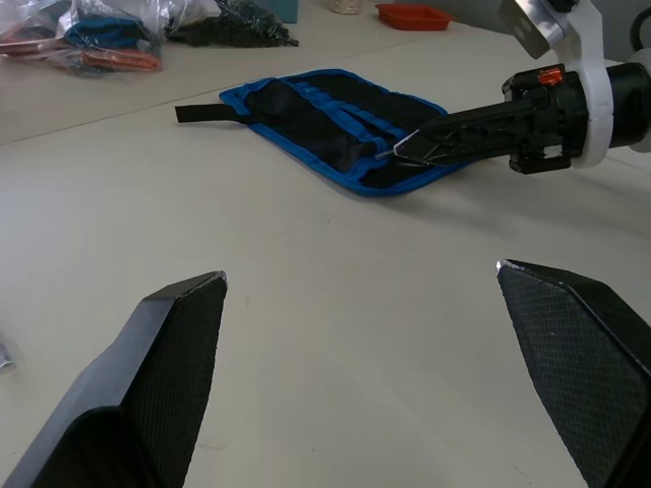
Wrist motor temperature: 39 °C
<question>The spot at <208, 112>: less than 30 inches from camera? True or false?</question>
<answer>true</answer>
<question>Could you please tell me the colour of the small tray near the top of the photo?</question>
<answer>Red-orange</answer>
<question>What distance separates the spot at <208, 112> from the point at <177, 48>?</question>
<answer>8.2 inches</answer>
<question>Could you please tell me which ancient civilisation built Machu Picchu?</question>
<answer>Machu Picchu was built by the Inca civilisation.</answer>
<question>Any idea how far the point at <246, 464> is from the point at <408, 170>?</question>
<answer>8.4 inches</answer>
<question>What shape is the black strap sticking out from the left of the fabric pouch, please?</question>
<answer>A flat, narrow strip</answer>
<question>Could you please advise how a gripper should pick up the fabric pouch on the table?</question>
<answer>Pinch its edge gently but firmly</answer>
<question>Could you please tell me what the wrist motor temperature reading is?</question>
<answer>The wrist motor temperature is 39 °C.</answer>
